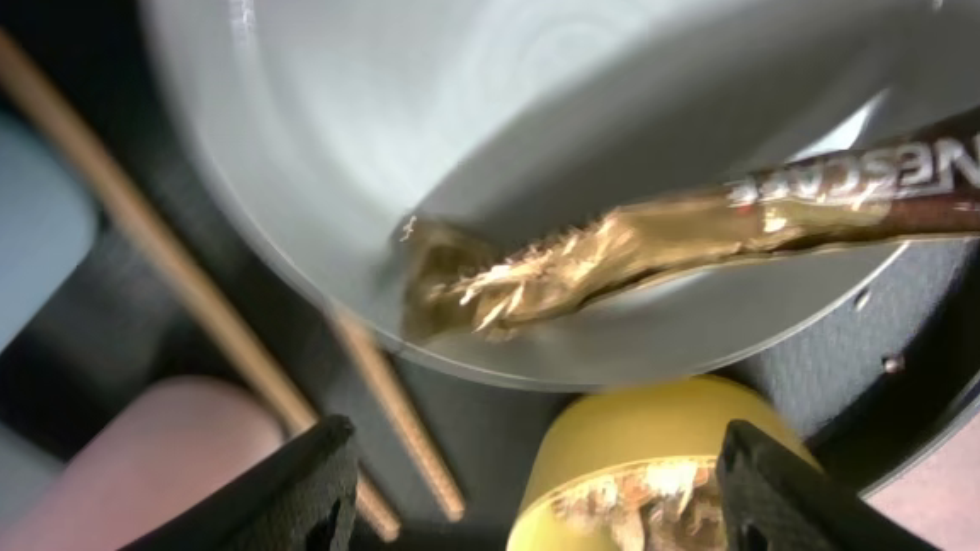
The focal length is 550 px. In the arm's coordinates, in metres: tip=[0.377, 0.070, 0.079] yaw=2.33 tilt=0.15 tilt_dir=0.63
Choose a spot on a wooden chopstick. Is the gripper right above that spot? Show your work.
Wooden chopstick: at (34, 94)
Going straight down, the gripper lands at: (539, 255)
Offset right in the picture ≈ -0.136 m
Offset up in the picture ≈ 0.034 m
Picture right, in the arm's axes = (cos(yaw), sin(yaw)) = (cos(2.33), sin(2.33)) = (-0.688, 0.725)
Picture up, in the arm's axes = (-sin(yaw), cos(yaw)) = (-0.725, -0.688)
Move = offset right · picture right + offset up · picture up = -0.136 · (-0.688, 0.725) + 0.034 · (-0.725, -0.688) = (0.069, -0.122) m
Target = tip + move = (0.377, 0.070) + (0.069, -0.122) = (0.446, -0.052) m
Distance to move = √(0.069² + (-0.122)²) = 0.140 m
Lined up (within 0.02 m)? 0.140 ≥ 0.02, so no
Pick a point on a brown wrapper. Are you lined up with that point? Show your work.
Brown wrapper: at (979, 177)
Going straight down, the gripper lands at: (539, 255)
Offset right in the picture ≈ 0.088 m
Offset up in the picture ≈ 0.032 m
Picture right, in the arm's axes = (cos(yaw), sin(yaw)) = (cos(2.33), sin(2.33)) = (-0.688, 0.725)
Picture up, in the arm's axes = (-sin(yaw), cos(yaw)) = (-0.725, -0.688)
Move = offset right · picture right + offset up · picture up = 0.088 · (-0.688, 0.725) + 0.032 · (-0.725, -0.688) = (-0.084, 0.042) m
Target = tip + move = (0.377, 0.070) + (-0.084, 0.042) = (0.293, 0.112) m
Distance to move = √((-0.084)² + 0.042²) = 0.094 m
Lined up (within 0.02 m)? 0.094 ≥ 0.02, so no
